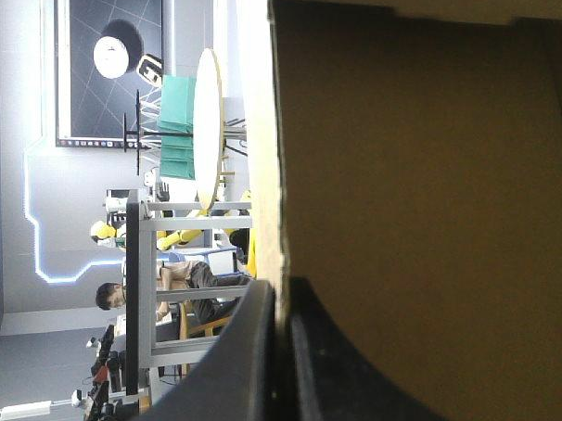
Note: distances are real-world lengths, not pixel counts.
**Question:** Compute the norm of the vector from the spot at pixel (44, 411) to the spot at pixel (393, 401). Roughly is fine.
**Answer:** 2.7 m

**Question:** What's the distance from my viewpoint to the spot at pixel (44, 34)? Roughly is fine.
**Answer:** 5.0 m

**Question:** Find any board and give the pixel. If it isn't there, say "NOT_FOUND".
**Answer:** (419, 224)

